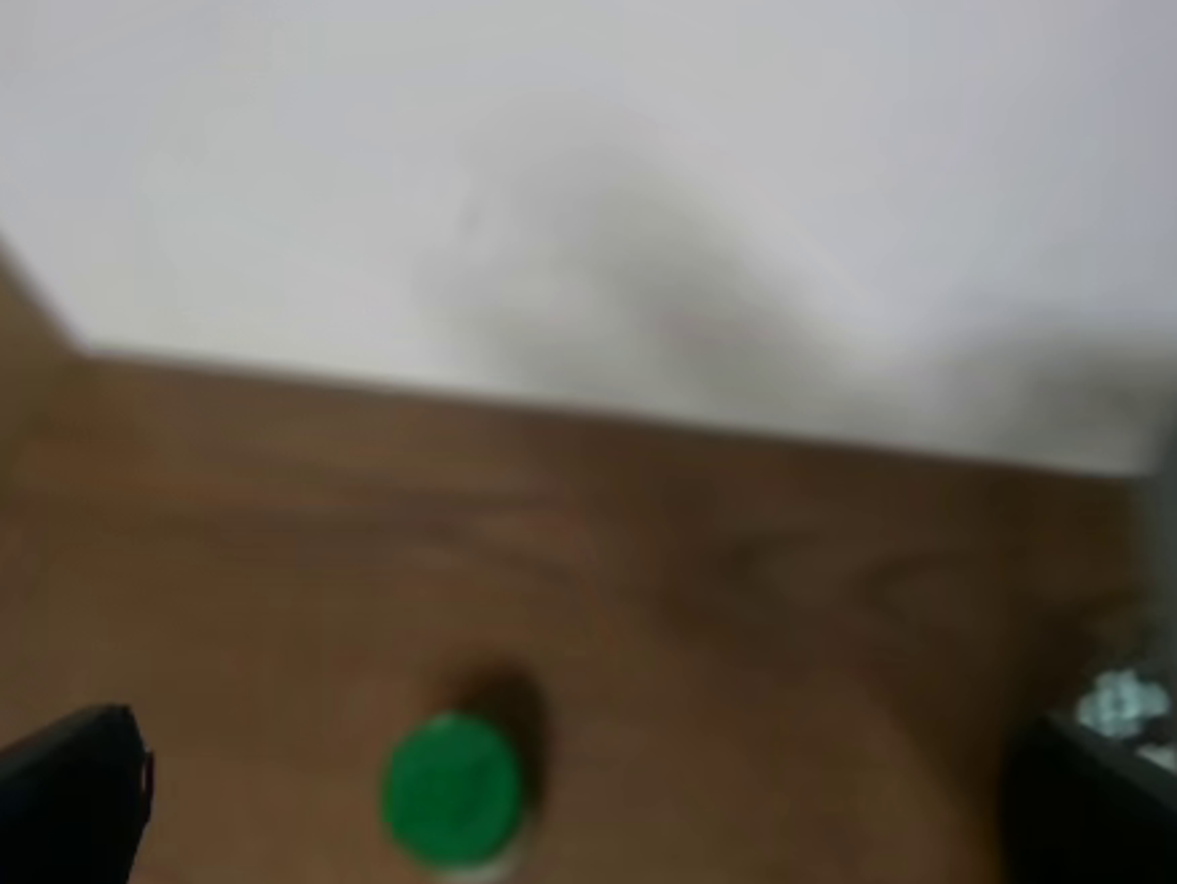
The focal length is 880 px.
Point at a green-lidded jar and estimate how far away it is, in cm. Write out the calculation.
Pixel: (452, 804)
Opposite edges: (409, 853), (514, 748)
Apparent size = √((514 − 409)² + (853 − 748)²) = 148 px
True size ≈ 6.5 cm
Depth = focal length × true size / apparent size = 880 × 6.5 / 148 = 38.6 cm
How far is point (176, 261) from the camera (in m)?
0.577
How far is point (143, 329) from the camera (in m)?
0.656
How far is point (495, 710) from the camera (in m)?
0.508
